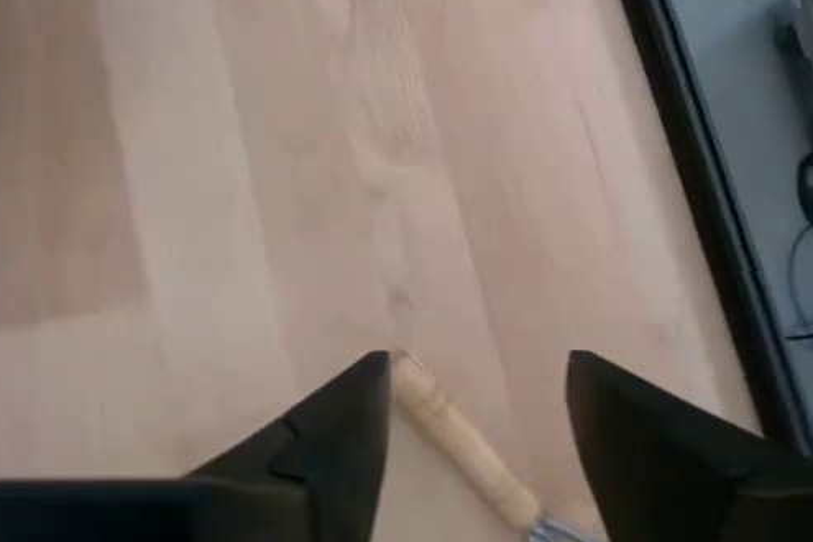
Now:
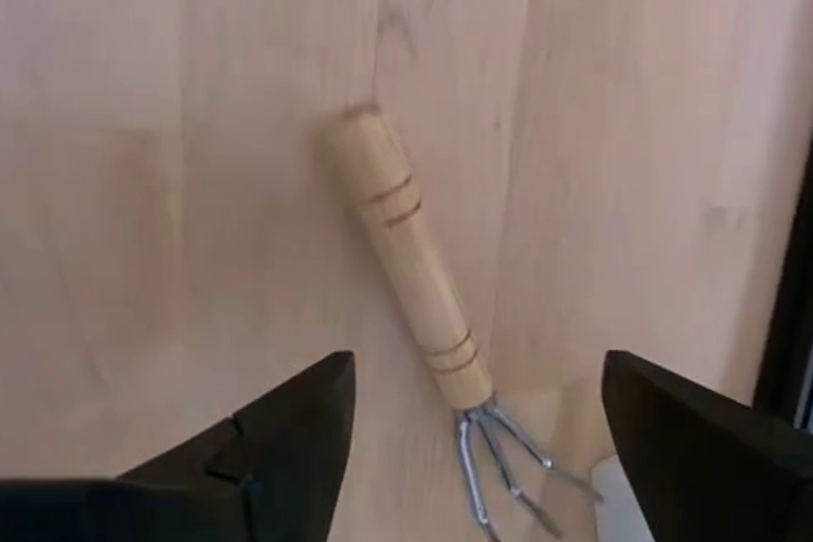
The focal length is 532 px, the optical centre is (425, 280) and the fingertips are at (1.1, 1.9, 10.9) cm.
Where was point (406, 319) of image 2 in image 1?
[463, 470]
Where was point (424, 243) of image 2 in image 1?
[459, 421]
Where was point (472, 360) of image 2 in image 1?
[518, 487]
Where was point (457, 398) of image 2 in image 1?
[517, 519]
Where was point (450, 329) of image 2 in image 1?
[495, 470]
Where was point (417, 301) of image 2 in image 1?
[467, 456]
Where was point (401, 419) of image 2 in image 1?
out of view
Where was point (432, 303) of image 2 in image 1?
[477, 455]
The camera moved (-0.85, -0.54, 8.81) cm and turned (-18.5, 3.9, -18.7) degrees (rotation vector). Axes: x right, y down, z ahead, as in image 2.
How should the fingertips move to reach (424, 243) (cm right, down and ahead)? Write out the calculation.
Match in image 1: (459, 421)
Lens distortion: small
Without the rotation = (459, 421) rotated by (18.5, -3.9, 18.7) degrees = (405, 246)
Shift in x = 405 - 424 = -19 px
Pixels from centre = 405 - 425 = -20 px
Depth = (focal length × move right - pixels from centre × move ahead) / shift = (532 × (-0.85) - (-20) × 8.81) / (-19) = (-452.2 - (-176.2)) / (-19) = -276 / (-19) = 14.5 cm
Right of the camera = (x - centre x) × depth / focal length = (424 - 425) × 14.5 / 532 = 0.0 cm
Down from the camera = (y - centre y) × depth / focal length = (243 - 280) × 14.5 / 532 = -1.0 cm
From the fingertips = (right, down, depth) - fingertips = (0.0, -1.0, 14.5) - (1.1, 1.9, 10.9) = (-1.1, -2.9, 3.6) cm
Between the fingers? no
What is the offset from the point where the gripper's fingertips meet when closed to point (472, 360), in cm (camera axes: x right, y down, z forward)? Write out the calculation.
Match in image 1: (518, 487)
Lens distortion: small
Without the rotation = (518, 487) rotated by (18.5, -3.9, 18.7) degrees = (437, 319)
Shift in y = 319 - 360 = -41 px
Pixels from centre = 319 - 280 = 39 px
Depth = (focal length × move down - pixels from centre × move ahead) / shift = (532 × (-0.54) - 39 × 8.81) / (-41) = (-287.28 - 343.59) / (-41) = -630.87 / (-41) = 15.4 cm
Right of the camera = (x - centre x) × depth / focal length = (472 - 425) × 15.4 / 532 = 1.4 cm
Down from the camera = (y - centre y) × depth / focal length = (360 - 280) × 15.4 / 532 = 2.3 cm
From the fingertips = (right, down, depth) - fingertips = (1.4, 2.3, 15.4) - (1.1, 1.9, 10.9) = (0.3, 0.4, 4.5) cm
Between the fingers? no
